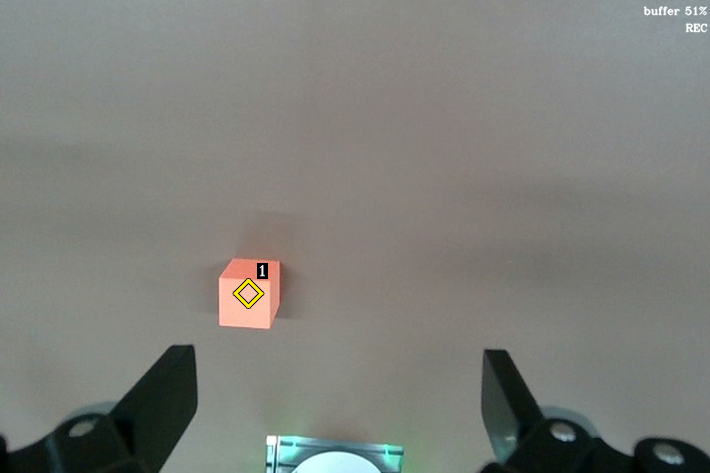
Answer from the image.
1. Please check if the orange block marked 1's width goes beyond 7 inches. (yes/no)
no
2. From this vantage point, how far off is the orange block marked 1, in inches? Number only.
22.3
